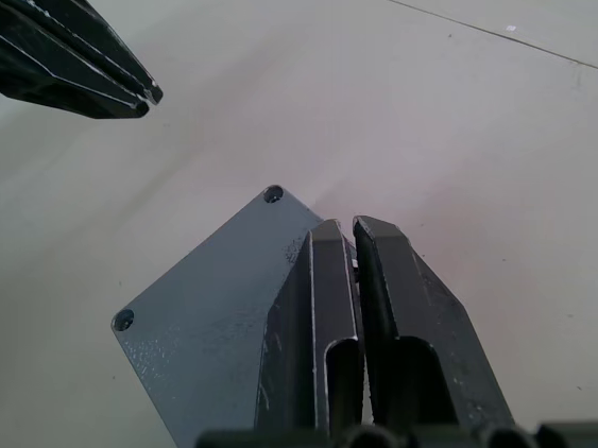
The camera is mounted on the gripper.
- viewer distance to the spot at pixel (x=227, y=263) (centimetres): 12.9
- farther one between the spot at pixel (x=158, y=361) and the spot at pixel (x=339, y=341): spot at pixel (x=158, y=361)
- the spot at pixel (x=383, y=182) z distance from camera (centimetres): 20.7
